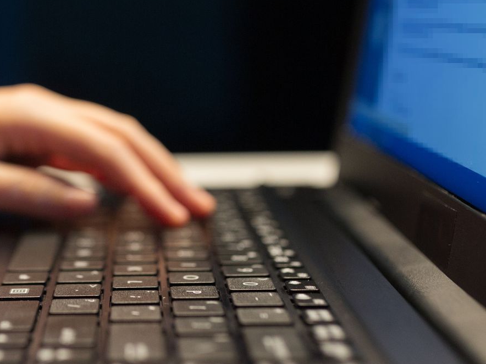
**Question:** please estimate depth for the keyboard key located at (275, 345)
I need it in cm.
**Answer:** About 22cm

